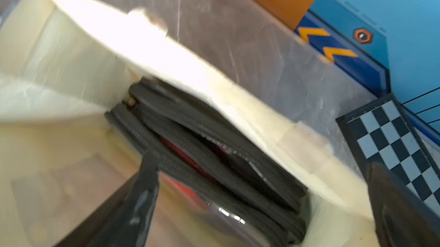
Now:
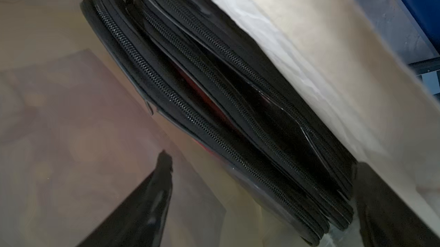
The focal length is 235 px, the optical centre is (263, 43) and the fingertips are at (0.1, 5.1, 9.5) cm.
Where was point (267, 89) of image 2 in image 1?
[222, 140]
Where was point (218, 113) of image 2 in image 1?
[192, 163]
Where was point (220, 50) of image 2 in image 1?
[189, 122]
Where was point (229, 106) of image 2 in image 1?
[199, 156]
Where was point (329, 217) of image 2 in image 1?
[288, 231]
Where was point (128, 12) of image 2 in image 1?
[133, 112]
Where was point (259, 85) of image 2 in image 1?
[216, 138]
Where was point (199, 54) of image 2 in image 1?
[176, 131]
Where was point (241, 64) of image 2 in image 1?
[203, 127]
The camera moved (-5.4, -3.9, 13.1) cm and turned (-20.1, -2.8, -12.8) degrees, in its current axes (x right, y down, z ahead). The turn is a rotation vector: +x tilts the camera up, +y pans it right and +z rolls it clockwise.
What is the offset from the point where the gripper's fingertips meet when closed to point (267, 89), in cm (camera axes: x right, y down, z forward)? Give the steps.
Match in image 1: (222, 140)
Lens distortion: small, but non-square pixels can throw off triangulation
Estimated depth ≈ 19.3 cm
Right of the camera ≈ 0.3 cm
Down from the camera ≈ 3.5 cm
From the fingertips = (right, down, depth) − fingertips = (0.3, 3.5, 19.3) − (0.1, 5.1, 9.5) = (0.2, -1.6, 9.8) cm
Between the fingers? no
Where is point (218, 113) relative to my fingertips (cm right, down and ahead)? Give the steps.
Match in image 1: (192, 163)
Lens distortion: small, but non-square pixels can throw off triangulation
Estimated depth ≈ 19.0 cm
Right of the camera ≈ -3.7 cm
Down from the camera ≈ 5.3 cm
From the fingertips = (right, down, depth) − fingertips = (-3.7, 5.3, 19.0) − (0.1, 5.1, 9.5) = (-3.8, 0.2, 9.5) cm
Between the fingers? no
